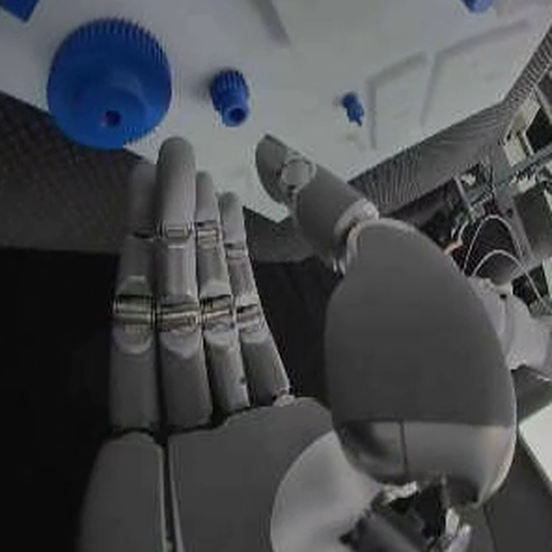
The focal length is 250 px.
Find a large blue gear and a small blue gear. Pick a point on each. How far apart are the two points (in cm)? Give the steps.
Large blue gear: at (107, 84), depth ≈ 7.8 cm
Small blue gear: at (232, 94), depth ≈ 12.1 cm
Offset in the image plane ≈ 4.6 cm
Depth offset = 12.1 − 7.8 = 4.3 cm
Straight-line distance = √(offset in the image plane² + depth offset²) = √(4.6² + 4.3²) = 6.3 cm
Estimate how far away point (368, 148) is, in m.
0.280
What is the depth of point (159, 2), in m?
0.076
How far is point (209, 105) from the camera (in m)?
0.143
